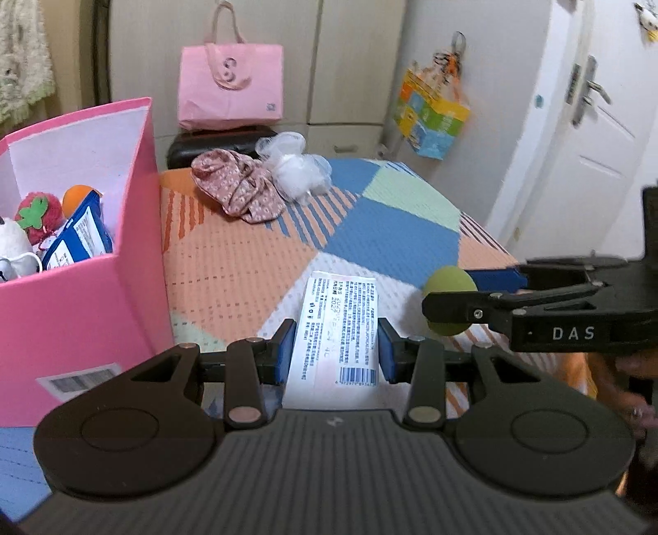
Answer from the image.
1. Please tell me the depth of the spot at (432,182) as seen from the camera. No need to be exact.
100 cm.
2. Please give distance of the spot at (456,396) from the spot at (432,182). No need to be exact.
93 cm.
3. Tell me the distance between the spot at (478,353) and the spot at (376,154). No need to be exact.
122 cm.
